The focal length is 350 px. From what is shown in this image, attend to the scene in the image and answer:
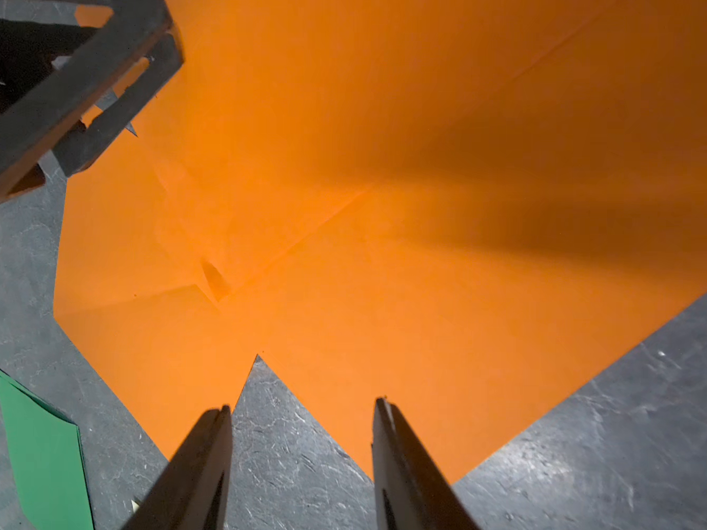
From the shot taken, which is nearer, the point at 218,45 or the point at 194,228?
the point at 218,45

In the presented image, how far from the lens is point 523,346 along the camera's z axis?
137 mm

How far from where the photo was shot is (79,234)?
9.23 inches

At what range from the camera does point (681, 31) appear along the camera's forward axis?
10.3 centimetres

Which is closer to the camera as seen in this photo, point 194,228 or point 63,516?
point 194,228

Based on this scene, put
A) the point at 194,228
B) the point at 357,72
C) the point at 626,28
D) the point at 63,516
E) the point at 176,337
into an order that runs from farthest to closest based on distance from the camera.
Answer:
the point at 63,516 > the point at 176,337 > the point at 194,228 > the point at 357,72 > the point at 626,28

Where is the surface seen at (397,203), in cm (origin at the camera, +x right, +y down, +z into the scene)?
(1.6, -2.3, 14.1)

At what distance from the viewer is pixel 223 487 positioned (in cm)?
8.4

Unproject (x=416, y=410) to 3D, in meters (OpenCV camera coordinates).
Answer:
(0.025, 0.056, 0.160)

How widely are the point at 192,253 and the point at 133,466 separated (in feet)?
0.652

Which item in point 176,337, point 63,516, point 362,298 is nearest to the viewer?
point 362,298

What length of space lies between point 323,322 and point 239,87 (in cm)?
11.0

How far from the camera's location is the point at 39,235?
25.9 centimetres

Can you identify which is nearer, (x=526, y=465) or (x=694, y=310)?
(x=694, y=310)

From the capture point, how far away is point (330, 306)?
0.163 metres

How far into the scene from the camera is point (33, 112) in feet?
0.274

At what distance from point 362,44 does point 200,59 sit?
0.277 feet

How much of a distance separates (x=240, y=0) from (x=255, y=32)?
0.051 feet

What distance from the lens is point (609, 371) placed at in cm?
13.0

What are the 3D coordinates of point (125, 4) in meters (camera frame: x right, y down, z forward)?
(-0.070, -0.075, 0.093)

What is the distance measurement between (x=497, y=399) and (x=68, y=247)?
0.298 m

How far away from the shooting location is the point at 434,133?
130mm

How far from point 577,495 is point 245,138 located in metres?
0.183
